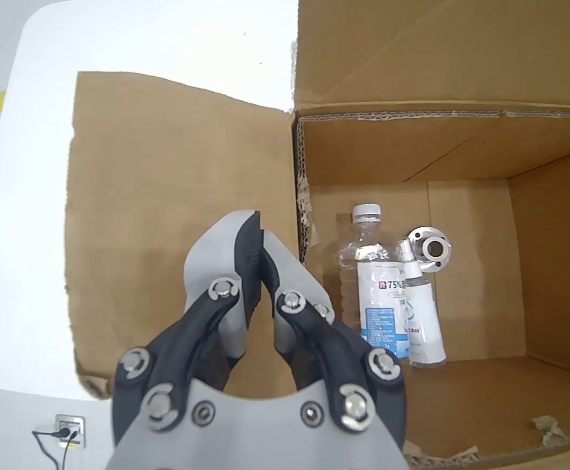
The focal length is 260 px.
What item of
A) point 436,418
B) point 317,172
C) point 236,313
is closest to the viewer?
point 236,313

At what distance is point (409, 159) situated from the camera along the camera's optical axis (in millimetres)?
255

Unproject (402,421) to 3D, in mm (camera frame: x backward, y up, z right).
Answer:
(-64, -47, 29)

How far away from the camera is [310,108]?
0.559 ft

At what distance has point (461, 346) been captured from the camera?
31.4cm

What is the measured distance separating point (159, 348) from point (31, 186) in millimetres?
398

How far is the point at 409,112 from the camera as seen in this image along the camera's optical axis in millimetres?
180

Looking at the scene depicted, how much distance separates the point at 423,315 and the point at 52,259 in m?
0.455

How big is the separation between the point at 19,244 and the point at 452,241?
563 millimetres

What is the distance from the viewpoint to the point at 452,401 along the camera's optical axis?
0.218m

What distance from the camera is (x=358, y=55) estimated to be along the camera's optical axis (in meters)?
0.146

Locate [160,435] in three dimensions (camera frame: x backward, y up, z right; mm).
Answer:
(-51, -44, -27)

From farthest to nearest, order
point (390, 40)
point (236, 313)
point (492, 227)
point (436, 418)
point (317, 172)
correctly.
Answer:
point (492, 227), point (317, 172), point (436, 418), point (390, 40), point (236, 313)

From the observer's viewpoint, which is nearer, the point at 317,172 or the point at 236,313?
the point at 236,313

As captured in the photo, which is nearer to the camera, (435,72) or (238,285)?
(238,285)

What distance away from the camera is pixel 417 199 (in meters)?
0.330

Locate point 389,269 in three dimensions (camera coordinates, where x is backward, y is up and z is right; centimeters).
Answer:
(-25.6, -3.3, 10.0)

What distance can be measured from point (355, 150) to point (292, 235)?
0.379 ft

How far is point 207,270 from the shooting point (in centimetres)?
10.2

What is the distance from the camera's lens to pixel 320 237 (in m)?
0.318

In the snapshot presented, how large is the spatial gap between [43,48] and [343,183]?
49.5 cm

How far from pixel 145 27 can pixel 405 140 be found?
0.401m
